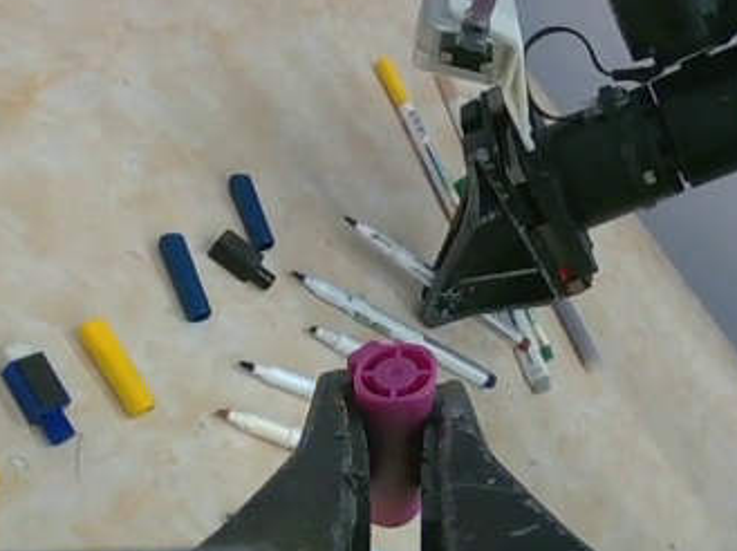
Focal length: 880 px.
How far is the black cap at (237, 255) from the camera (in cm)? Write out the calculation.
Actual size ~ 3.3 cm
Endpoints: (216, 239), (271, 282)
Apparent size = sqrt((271 - 216)**2 + (282 - 239)**2) = 70 px
Distance = focal length * actual size / apparent size = 880 * 3.3 / 70 = 41.5 cm
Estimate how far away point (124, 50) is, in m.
0.464
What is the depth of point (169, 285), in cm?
39.4
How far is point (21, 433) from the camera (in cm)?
31.0
